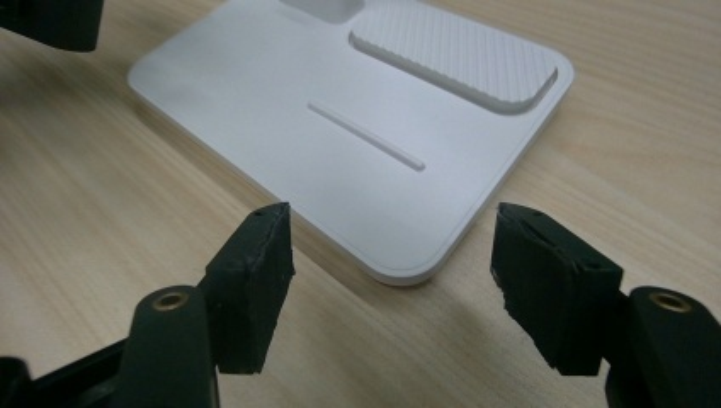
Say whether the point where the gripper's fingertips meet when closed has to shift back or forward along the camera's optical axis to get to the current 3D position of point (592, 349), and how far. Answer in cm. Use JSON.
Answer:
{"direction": "back", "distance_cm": 5.1}

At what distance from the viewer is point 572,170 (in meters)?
0.142

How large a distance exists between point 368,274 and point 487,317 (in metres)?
0.040

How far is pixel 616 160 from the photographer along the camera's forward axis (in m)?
0.143

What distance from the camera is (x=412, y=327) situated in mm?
114

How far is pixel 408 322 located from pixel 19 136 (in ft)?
0.635

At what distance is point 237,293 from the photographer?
6.5 centimetres

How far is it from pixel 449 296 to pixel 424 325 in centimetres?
1.3

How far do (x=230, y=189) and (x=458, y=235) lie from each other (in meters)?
0.089

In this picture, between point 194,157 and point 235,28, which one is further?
point 235,28

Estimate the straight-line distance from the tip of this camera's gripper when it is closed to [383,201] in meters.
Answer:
0.011

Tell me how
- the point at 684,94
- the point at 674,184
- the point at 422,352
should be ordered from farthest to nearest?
the point at 684,94 → the point at 674,184 → the point at 422,352

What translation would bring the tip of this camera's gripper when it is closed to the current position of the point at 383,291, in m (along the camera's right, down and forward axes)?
(-0.001, 0.022, 0.008)

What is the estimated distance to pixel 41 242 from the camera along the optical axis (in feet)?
0.452

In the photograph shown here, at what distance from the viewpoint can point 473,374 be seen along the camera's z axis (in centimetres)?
10.5

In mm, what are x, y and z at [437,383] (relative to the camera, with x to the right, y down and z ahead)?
(22, 51, 105)

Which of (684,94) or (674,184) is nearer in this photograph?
(674,184)

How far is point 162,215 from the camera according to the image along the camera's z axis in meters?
0.142

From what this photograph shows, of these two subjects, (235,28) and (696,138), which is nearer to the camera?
(696,138)

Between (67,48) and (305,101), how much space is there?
83 millimetres

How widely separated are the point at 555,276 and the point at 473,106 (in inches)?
3.70

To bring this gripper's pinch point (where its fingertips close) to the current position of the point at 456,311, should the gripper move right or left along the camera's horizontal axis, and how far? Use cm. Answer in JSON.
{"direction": "right", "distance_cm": 2.1}

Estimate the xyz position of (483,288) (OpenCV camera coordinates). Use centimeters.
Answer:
(4.0, 2.7, 11.9)

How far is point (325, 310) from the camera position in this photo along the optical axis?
118mm

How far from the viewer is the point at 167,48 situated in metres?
0.178

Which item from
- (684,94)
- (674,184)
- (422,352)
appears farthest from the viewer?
(684,94)

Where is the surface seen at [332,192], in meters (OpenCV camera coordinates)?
(-0.009, -0.004, 0.124)
